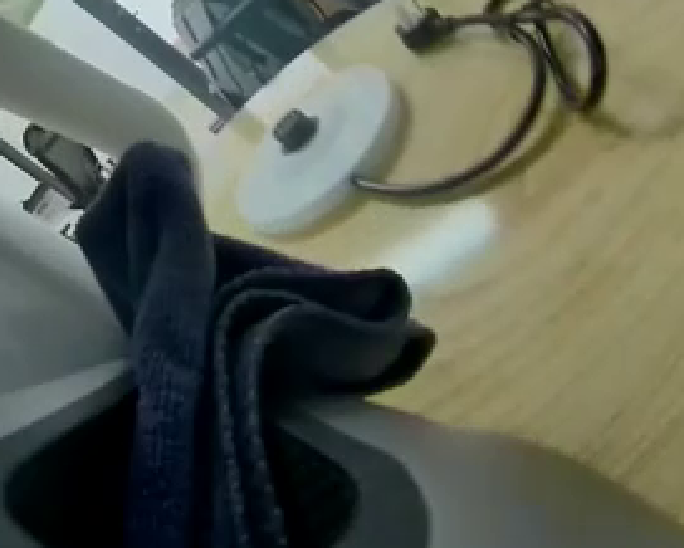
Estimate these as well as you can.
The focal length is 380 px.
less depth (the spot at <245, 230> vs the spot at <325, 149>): The spot at <325, 149>.
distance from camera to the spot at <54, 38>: 70.3 in.
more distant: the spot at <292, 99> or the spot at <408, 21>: The spot at <292, 99>.
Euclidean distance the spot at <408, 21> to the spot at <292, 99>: 5.7 in.
